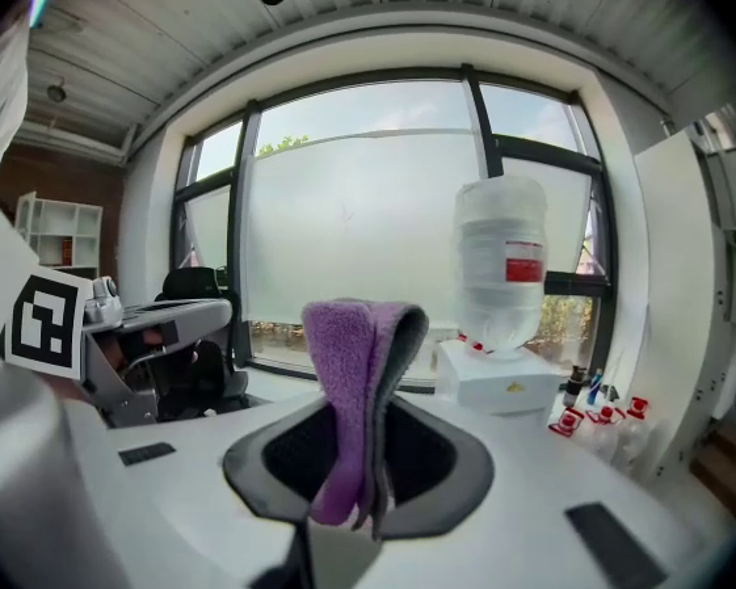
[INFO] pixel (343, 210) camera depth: 114 cm
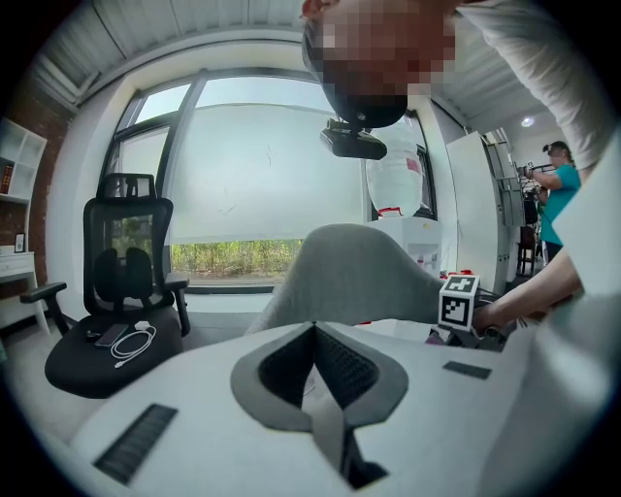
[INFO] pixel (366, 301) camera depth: 35 cm
